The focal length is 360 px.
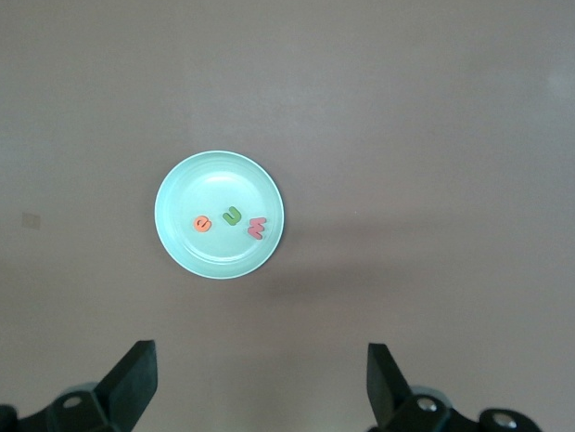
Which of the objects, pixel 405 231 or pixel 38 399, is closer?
pixel 405 231

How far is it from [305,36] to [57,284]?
568mm

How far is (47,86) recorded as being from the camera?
552mm

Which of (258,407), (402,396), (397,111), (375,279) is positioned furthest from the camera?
(258,407)

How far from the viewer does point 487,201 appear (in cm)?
56.1

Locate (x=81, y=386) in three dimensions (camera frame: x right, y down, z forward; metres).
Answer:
(-0.364, 0.301, 0.626)

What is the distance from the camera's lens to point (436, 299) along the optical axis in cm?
58.3

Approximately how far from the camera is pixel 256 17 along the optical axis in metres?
0.530

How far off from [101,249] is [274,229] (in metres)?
0.291

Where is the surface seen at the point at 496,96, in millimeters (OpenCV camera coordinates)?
(316, -181, 538)

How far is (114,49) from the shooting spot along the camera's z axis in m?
0.541

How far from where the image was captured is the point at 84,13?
1.755 ft

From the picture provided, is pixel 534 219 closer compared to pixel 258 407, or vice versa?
pixel 534 219

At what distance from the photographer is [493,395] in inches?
23.62

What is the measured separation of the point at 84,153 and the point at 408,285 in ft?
1.837

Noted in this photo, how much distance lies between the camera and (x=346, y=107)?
546 mm

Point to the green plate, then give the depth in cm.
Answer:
[211, 176], 56.2 cm

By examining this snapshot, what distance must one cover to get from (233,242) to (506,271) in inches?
17.50
